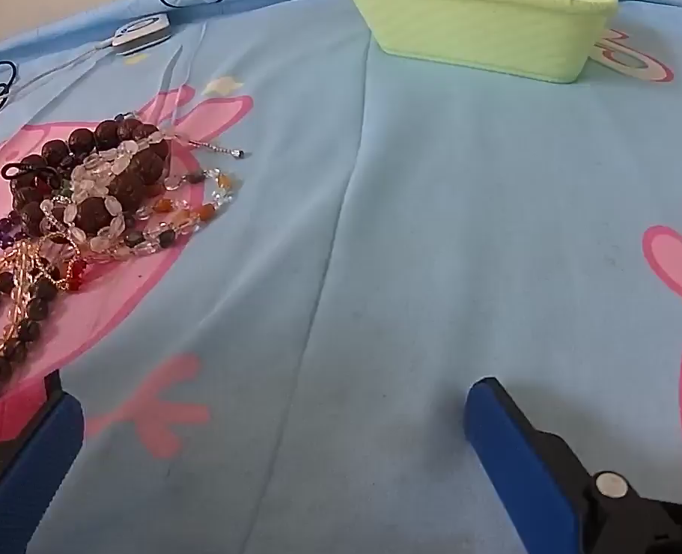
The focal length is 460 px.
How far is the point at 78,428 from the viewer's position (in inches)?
3.77

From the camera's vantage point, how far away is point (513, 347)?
12.8cm

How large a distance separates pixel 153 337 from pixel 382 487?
0.088 meters

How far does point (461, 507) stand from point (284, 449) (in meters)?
0.049

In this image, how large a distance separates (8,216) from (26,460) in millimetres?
200

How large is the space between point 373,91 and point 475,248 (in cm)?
12.7

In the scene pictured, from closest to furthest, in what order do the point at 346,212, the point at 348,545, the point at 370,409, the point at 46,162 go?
the point at 348,545, the point at 370,409, the point at 346,212, the point at 46,162

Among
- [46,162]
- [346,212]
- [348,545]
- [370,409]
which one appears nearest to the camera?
[348,545]

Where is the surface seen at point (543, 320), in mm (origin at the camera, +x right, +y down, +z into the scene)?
(63, 14, 133)

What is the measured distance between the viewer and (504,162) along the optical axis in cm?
18.5

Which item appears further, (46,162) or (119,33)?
(119,33)

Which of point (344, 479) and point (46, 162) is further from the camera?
point (46, 162)

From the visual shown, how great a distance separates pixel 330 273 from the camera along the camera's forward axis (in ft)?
0.504

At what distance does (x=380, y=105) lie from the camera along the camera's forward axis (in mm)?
228

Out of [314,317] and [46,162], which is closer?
[314,317]

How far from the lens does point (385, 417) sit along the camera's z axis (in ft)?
0.391

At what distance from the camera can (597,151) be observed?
0.186 meters

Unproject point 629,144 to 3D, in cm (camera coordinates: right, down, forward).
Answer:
(14.4, -6.2, 18.8)

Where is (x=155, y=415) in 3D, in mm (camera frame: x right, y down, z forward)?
(-54, 42, 124)

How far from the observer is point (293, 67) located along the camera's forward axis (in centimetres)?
27.5

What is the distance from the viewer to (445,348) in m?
0.131

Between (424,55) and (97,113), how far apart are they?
0.226 metres

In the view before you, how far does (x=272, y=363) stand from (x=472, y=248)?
78 mm
